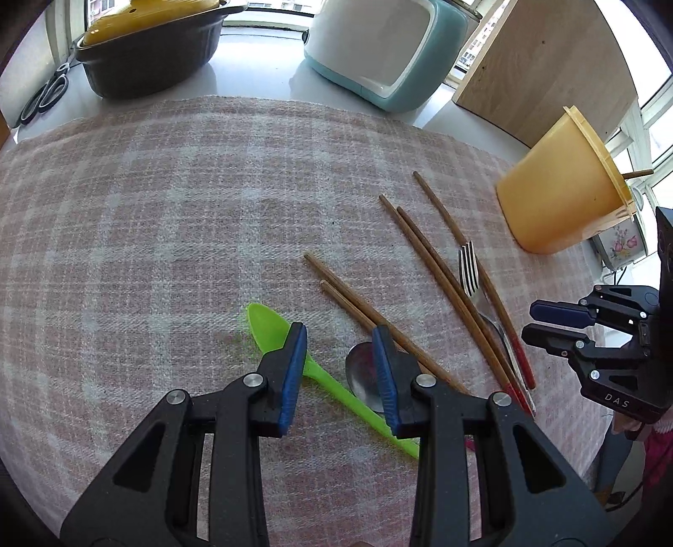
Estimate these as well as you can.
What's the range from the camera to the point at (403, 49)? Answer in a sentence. Seen from the camera, the point at (403, 49) lies at a depth of 16.1 cm.
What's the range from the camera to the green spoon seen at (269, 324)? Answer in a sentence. Seen from the camera, the green spoon seen at (269, 324) lies at a depth of 12.0 cm.
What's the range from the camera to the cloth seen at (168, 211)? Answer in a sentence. Seen from the camera, the cloth seen at (168, 211) lies at a depth of 12.7 cm.
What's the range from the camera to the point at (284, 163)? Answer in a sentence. Seen from the camera, the point at (284, 163) lies at a depth of 16.5 cm.
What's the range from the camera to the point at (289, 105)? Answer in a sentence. Seen from the camera, the point at (289, 105) lies at a depth of 19.0 cm.
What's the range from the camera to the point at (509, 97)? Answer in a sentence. Seen from the camera, the point at (509, 97) lies at a depth of 30.3 cm.
